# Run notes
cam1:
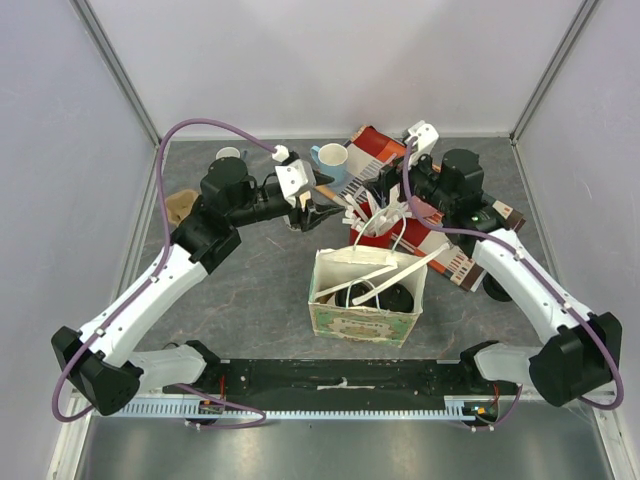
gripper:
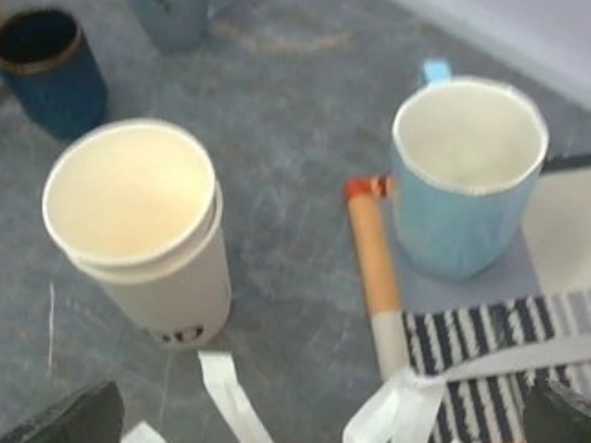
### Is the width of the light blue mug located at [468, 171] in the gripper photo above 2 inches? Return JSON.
{"result": true}

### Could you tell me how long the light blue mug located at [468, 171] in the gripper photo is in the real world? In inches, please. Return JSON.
{"result_in": 4.9}

